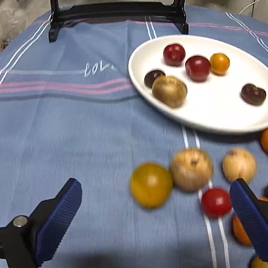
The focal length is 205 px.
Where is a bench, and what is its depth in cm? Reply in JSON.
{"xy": [55, 146], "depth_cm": 21.4}
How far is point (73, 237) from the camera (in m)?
0.149
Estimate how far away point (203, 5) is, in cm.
106.0
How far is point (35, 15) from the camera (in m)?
0.950
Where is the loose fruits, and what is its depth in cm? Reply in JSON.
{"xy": [190, 169], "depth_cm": 18.2}
